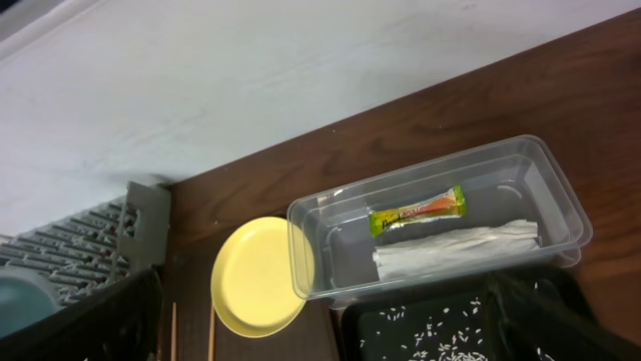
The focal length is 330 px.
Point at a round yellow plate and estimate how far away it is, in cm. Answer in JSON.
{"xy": [256, 301], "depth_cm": 51.4}
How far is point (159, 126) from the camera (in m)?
0.556
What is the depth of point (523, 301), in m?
0.075
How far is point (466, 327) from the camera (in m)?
0.390
